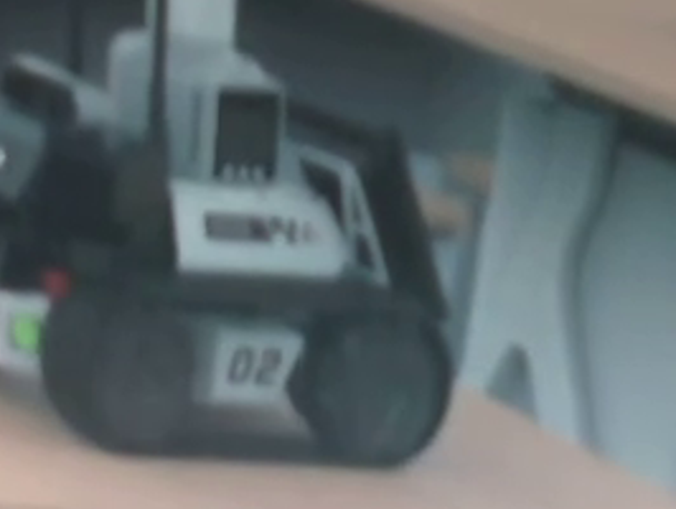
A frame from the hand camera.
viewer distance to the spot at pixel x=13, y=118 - 0.155 meters
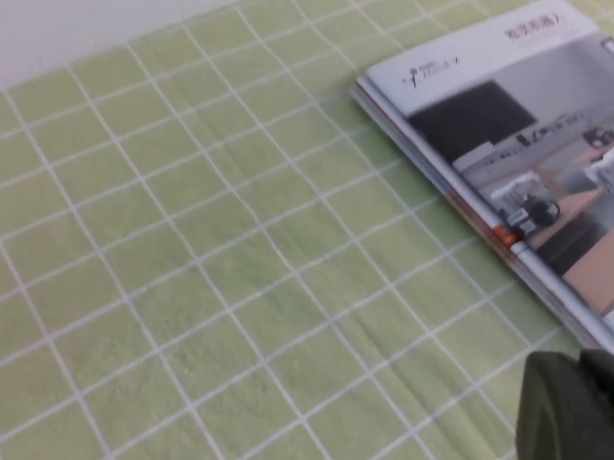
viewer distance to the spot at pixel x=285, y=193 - 0.490 meters
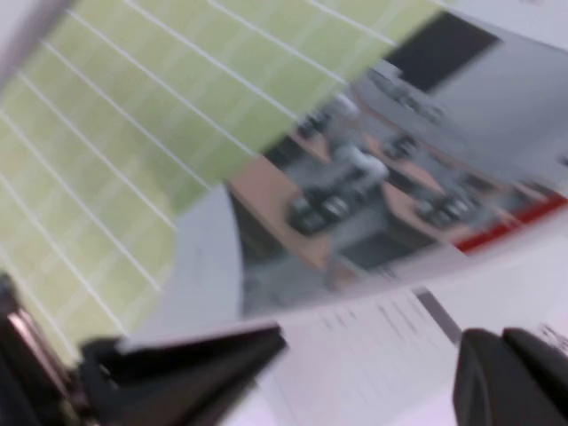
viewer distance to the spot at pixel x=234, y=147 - 0.411 meters
